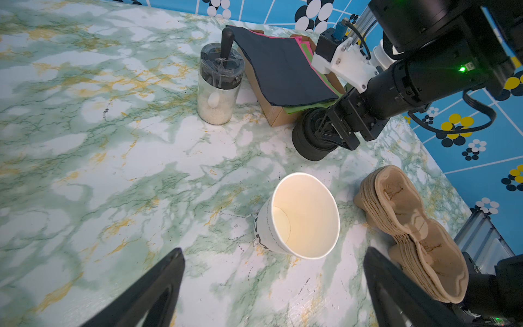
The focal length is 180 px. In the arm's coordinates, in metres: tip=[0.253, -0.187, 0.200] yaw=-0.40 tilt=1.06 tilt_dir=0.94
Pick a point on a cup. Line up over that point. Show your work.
Cup: pixel (297, 221)
Going straight down, the gripper lands at: (216, 266)
Gap right in the image ≈ 0.110 m
Gap up in the image ≈ 0.056 m
Image right, in the arm's axes = (cos(yaw), sin(yaw)) = (cos(-0.40), sin(-0.40)) = (0.921, -0.389)
Image up, in the arm's axes = (-sin(yaw), cos(yaw)) = (0.389, 0.921)
Move = gap right × image right + gap up × image up = 0.110 × (0.921, -0.389) + 0.056 × (0.389, 0.921) = (0.123, 0.009) m
Target = tip + move = (0.253, -0.187) + (0.123, 0.009) = (0.376, -0.178) m
Length of the move = √(0.123² + 0.009²) = 0.123 m
Lined up already (within 0.02 m)? 0.123 ≥ 0.02, so no
